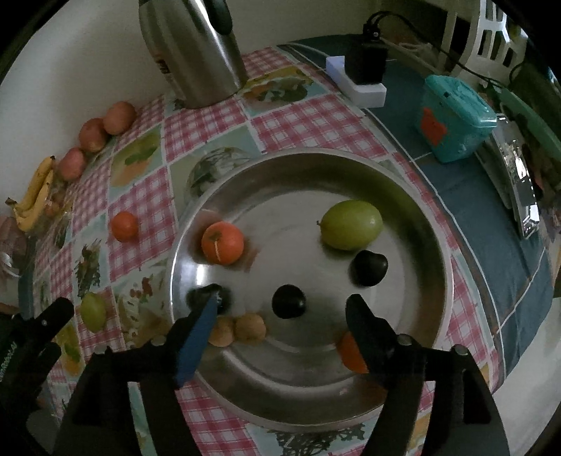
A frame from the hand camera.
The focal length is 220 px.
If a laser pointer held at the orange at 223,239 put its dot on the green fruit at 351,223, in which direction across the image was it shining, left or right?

right

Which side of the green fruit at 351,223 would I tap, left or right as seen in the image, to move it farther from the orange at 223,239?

left

